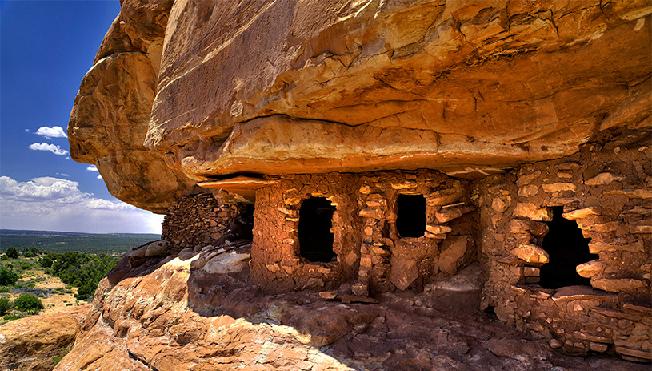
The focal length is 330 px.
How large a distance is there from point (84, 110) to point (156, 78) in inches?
97.0

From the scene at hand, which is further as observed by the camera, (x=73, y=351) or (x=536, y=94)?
(x=73, y=351)

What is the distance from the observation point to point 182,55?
17.5ft

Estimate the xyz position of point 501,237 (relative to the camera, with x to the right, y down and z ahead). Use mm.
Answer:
(2044, 607, 3832)

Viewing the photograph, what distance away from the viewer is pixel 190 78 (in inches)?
199

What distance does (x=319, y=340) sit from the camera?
3.52m

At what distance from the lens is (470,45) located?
7.91ft

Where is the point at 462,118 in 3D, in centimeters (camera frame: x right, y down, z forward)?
(138, -68, 330)

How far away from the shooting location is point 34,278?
17203 mm

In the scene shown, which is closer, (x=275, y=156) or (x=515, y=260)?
(x=515, y=260)

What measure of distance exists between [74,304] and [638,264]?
15.9 meters

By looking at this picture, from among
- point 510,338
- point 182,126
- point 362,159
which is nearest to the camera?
point 510,338

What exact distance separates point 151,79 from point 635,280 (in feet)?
32.9

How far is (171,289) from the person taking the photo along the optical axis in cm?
577

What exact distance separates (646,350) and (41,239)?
76.4 m

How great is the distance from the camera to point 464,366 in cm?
291

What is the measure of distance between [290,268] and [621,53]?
4229 millimetres

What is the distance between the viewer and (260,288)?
5.12 meters

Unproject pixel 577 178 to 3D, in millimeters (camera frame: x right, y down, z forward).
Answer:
(2457, -70, 3213)

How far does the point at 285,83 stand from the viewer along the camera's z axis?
3.47 meters

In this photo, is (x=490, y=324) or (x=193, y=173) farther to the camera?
(x=193, y=173)

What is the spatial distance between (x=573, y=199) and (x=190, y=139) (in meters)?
5.00

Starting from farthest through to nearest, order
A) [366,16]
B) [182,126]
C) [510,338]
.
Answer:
[182,126] → [510,338] → [366,16]
